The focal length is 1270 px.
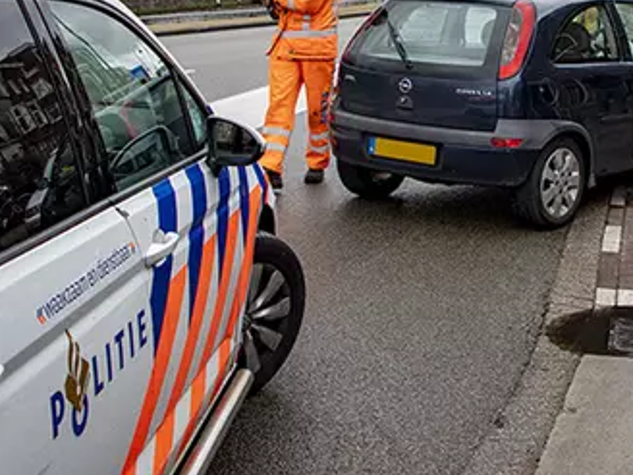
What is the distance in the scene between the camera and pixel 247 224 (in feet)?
14.7

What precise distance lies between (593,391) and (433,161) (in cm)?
312

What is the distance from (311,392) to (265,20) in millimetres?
32663

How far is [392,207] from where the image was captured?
8841 mm

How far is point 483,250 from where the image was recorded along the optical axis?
25.0 ft

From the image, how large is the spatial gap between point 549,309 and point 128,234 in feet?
11.5

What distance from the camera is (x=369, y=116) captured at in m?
8.34

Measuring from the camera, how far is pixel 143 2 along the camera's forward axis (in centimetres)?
3848

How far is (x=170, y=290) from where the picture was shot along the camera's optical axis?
355 cm

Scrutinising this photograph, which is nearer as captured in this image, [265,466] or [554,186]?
[265,466]

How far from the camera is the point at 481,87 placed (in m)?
7.85

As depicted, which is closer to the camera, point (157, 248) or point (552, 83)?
point (157, 248)

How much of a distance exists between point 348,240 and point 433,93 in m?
1.10

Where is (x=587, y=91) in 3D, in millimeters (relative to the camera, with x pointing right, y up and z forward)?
(1805, 971, 8289)

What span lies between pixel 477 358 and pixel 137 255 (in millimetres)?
2609

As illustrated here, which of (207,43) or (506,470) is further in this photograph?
(207,43)

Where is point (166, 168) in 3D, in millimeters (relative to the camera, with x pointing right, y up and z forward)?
(-442, 206, 3845)

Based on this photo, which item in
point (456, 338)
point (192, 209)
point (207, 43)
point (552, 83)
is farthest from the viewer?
point (207, 43)

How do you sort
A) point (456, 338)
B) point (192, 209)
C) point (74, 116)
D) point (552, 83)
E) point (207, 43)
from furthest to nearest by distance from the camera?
1. point (207, 43)
2. point (552, 83)
3. point (456, 338)
4. point (192, 209)
5. point (74, 116)

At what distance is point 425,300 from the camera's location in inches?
256

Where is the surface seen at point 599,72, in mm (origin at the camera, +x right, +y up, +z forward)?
(1909, 1116, 8396)

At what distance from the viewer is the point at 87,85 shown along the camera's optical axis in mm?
3397

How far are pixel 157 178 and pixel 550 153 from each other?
471 cm
